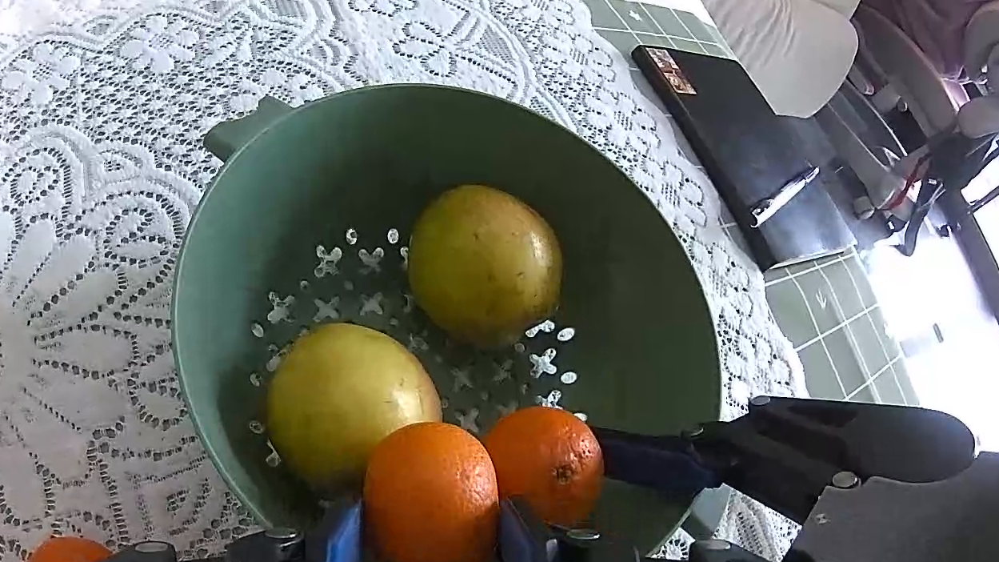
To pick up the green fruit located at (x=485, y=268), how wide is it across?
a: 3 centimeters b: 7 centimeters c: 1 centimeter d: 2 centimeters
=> b
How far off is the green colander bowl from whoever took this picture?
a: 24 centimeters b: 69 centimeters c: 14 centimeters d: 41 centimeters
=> a
